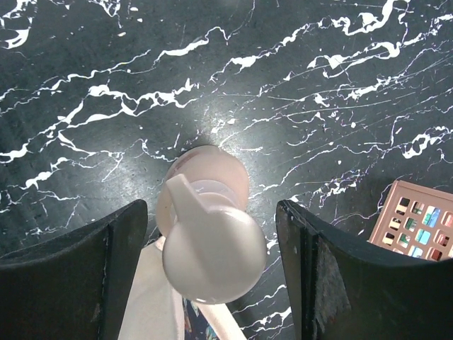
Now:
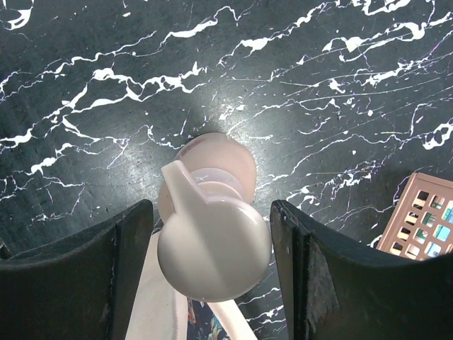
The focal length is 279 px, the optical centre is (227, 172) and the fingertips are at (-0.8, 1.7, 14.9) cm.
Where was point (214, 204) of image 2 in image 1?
[214, 213]
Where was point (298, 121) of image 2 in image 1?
[286, 133]
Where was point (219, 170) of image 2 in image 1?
[214, 181]
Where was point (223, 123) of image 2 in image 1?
[215, 136]
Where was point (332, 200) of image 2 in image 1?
[320, 208]
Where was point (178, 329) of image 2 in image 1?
[178, 333]
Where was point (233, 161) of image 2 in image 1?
[227, 173]
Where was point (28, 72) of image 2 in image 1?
[25, 89]
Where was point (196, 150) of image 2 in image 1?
[191, 163]
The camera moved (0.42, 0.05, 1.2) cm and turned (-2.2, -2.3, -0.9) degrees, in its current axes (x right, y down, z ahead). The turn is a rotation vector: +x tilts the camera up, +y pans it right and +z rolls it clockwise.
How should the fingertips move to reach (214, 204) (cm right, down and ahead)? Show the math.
Match in image 1: (214, 213)
Lens distortion: small, but the shift is too small to rely on once the turn is undone
Estimated depth ≈ 11.0 cm
Right of the camera = (x − centre x) × depth ÷ focal length = (214 − 227) × 11.0 ÷ 279 = -0.5 cm
Down from the camera = (y − centre y) × depth ÷ focal length = (204 − 172) × 11.0 ÷ 279 = 1.3 cm
Offset = (right, down, depth) − fingertips = (-0.5, 1.3, 11.0) − (-0.8, 1.7, 14.9) = (0.3, -0.4, -3.9) cm
Would closing now pinch that exact spot? no
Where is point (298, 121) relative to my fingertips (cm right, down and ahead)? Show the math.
Match in image 1: (286, 133)
Lens distortion: small
With the camera's turn undone = (286, 133) rotated by (2.2, 2.3, 0.9) degrees = (299, 123)
Shift in y = 123 − 121 = 2 px, too small to triangulate
Estimated depth ≈ 31.7 cm
Right of the camera = (x − centre x) × depth ÷ focal length = (298 − 227) × 31.7 ÷ 279 = 8.1 cm
Down from the camera = (y − centre y) × depth ÷ focal length = (121 − 172) × 31.7 ÷ 279 = -5.8 cm
Offset = (right, down, depth) − fingertips = (8.1, -5.8, 31.7) − (-0.8, 1.7, 14.9) = (8.9, -7.5, 16.8) cm
Would closing now pinch that exact spot? no
